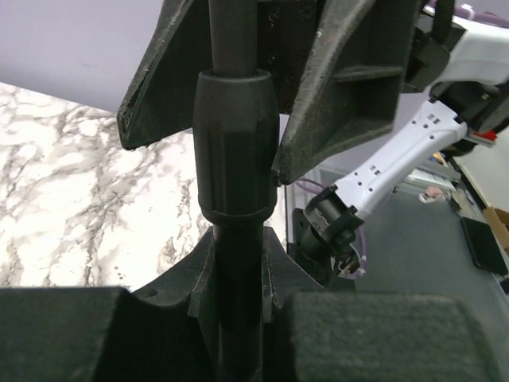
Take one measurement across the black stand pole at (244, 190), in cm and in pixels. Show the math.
Physical size: about 2.3 cm
Opposite edges: (199, 190), (276, 190)
Size in pixels = 276 - 199 = 77 px
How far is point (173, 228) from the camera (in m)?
0.542
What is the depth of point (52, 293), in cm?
3.5
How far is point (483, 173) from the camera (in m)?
2.684
